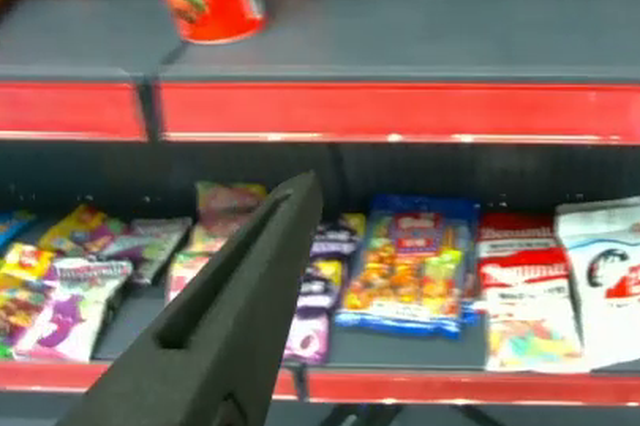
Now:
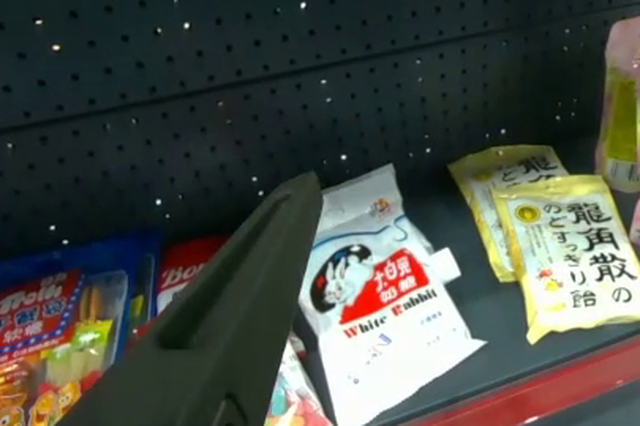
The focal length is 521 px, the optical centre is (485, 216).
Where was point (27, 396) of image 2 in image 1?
[418, 280]
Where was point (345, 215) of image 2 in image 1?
[614, 226]
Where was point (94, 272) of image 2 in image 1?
[448, 217]
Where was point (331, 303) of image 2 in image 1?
[599, 283]
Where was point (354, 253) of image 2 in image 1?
[618, 255]
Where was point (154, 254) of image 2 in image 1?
[476, 215]
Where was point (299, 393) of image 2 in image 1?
[568, 332]
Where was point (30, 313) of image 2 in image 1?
[418, 232]
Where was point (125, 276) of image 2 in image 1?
[465, 226]
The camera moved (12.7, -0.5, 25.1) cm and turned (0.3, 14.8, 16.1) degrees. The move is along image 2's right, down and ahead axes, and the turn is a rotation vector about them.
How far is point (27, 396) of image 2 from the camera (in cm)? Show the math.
Match in image 1: (418, 280)
Lens distortion: small
With the camera's turn undone = (418, 280) rotated by (-0.3, -14.8, -16.1) degrees = (298, 324)
Shift in x = 298 - 27 = 271 px
Pixels from centre = 298 - 485 = -187 px
Depth = (focal length * move right - pixels from centre * move ahead) / shift = (521 * 12.7 - (-187) * 25.1) / 271 = (6616.7 - (-4693.7)) / 271 = 11310.4 / 271 = 41.7 cm
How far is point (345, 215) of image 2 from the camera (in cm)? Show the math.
Match in image 1: (614, 226)
Lens distortion: small
With the camera's turn undone = (614, 226) rotated by (-0.3, -14.8, -16.1) degrees = (477, 212)
Shift in x = 477 - 345 = 132 px
Pixels from centre = 477 - 485 = -8 px
Depth = (focal length * move right - pixels from centre * move ahead) / shift = (521 * 12.7 - (-8) * 25.1) / 132 = (6616.7 - (-200.8)) / 132 = 6817.5 / 132 = 51.6 cm
